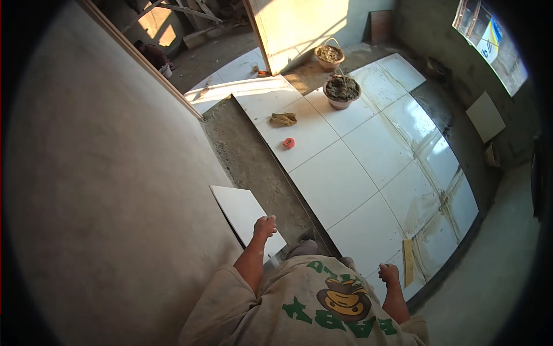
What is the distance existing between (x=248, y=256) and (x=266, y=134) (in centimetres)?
113.9

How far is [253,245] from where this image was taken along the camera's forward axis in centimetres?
48.9

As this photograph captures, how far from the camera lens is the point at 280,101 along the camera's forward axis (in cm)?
146.5

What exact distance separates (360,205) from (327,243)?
35.9 cm

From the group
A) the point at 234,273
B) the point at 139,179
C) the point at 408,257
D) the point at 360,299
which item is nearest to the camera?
the point at 360,299

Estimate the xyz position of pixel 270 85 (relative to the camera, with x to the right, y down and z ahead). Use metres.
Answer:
(-0.060, -0.884, 1.557)

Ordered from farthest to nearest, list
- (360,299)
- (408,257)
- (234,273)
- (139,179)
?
(408,257), (139,179), (234,273), (360,299)

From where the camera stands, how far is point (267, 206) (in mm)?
1343

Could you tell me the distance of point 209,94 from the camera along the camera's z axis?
65.09 inches

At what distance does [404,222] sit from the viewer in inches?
41.68

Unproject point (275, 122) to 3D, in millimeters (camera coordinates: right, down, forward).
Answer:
(-8, -451, 1426)

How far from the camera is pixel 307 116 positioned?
1.395m

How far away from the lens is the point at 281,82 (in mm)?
1522

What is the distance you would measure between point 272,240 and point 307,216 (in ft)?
1.053

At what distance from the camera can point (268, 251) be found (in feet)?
3.131

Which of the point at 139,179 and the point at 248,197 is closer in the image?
the point at 139,179

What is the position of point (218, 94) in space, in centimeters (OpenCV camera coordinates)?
(-60.7, -86.1, 164.5)

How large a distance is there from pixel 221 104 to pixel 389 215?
5.957ft

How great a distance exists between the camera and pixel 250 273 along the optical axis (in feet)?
1.282

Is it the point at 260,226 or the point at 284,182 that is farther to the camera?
the point at 284,182

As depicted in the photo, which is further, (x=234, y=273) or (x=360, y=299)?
(x=234, y=273)

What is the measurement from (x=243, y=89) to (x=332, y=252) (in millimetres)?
1657

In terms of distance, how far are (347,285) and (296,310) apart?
176 mm
